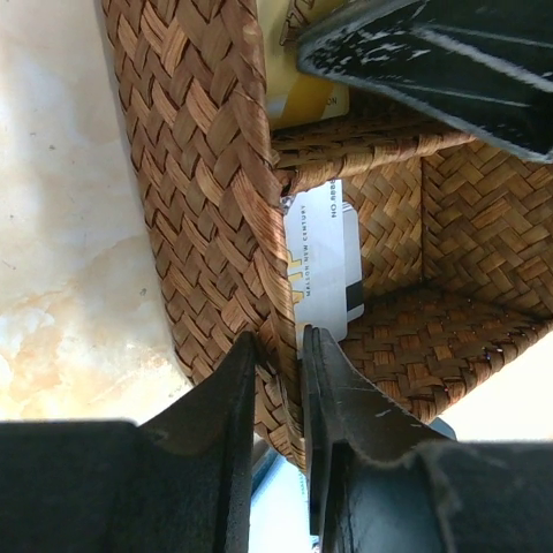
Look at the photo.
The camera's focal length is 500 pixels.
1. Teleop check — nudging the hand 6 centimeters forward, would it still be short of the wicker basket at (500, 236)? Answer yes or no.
Yes.
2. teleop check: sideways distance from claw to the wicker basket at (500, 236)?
Just about 10.0 centimeters right.
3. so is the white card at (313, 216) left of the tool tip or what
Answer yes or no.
No.
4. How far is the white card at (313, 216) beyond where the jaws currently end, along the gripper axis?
6.2 centimeters from the fingertips.
